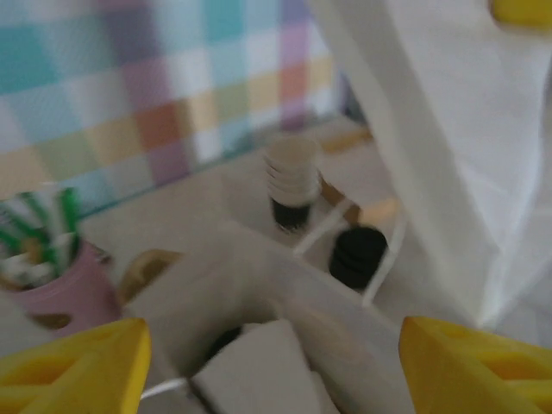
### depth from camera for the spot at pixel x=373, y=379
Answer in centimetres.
Looks like 28.2 cm.

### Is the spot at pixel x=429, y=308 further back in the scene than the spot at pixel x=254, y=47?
no

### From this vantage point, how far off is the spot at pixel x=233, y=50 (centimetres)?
The depth is 69.2 cm.

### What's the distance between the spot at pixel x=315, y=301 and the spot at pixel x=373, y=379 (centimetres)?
I'd say 8.3 cm.

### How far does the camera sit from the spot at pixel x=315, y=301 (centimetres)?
28.1 cm.

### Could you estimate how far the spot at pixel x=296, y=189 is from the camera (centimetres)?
Roughly 53.7 cm.

